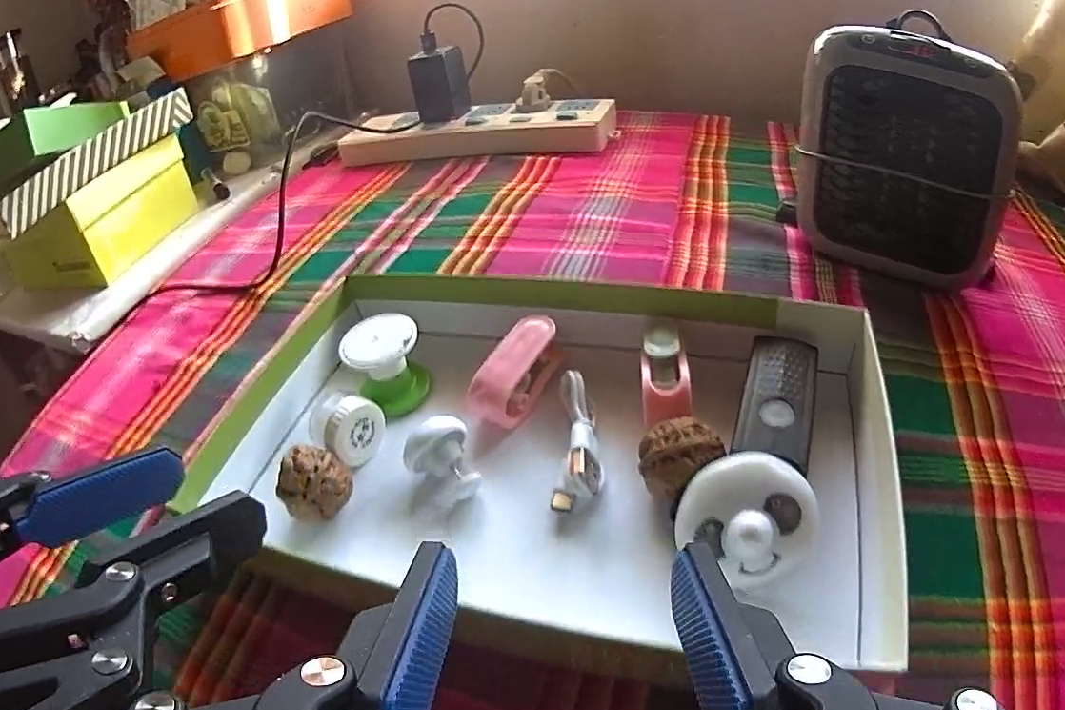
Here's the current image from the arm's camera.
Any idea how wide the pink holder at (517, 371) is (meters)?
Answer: 0.026 metres
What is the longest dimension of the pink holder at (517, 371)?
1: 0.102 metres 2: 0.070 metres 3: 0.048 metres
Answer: 3
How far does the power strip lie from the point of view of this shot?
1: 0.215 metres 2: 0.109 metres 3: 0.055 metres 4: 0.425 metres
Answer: 4
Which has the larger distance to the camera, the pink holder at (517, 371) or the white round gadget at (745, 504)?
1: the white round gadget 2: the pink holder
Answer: 2
